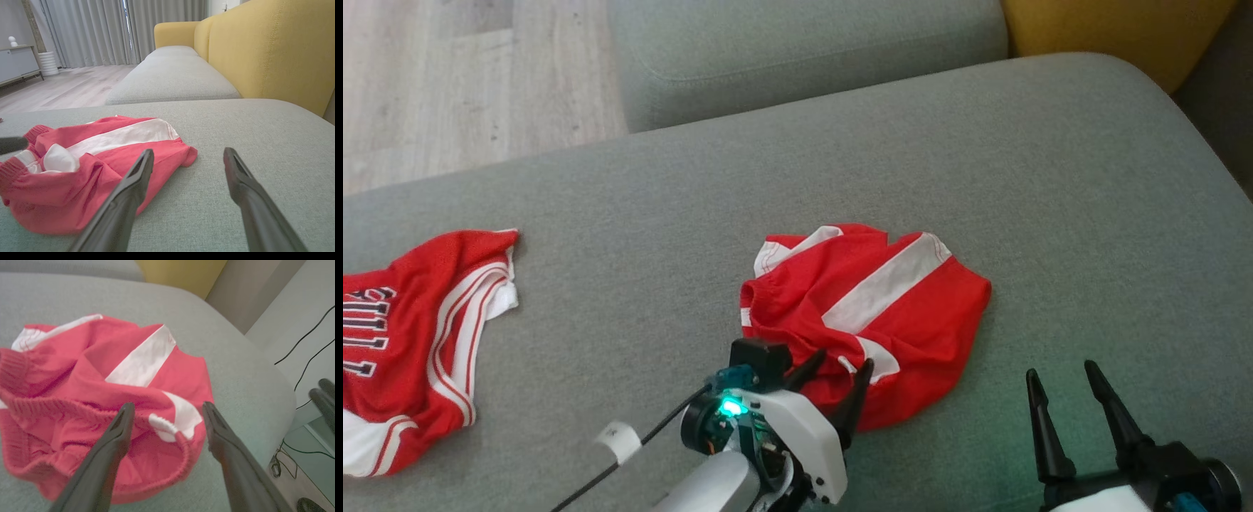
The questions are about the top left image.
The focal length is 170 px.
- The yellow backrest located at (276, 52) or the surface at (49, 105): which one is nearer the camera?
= yellow backrest located at (276, 52)
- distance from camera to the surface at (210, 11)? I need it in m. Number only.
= 2.851
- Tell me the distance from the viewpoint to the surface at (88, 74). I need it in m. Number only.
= 2.961
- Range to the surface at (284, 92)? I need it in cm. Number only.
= 58.1
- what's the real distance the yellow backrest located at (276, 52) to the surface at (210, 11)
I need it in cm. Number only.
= 284.8
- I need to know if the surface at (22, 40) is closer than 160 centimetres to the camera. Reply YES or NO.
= NO
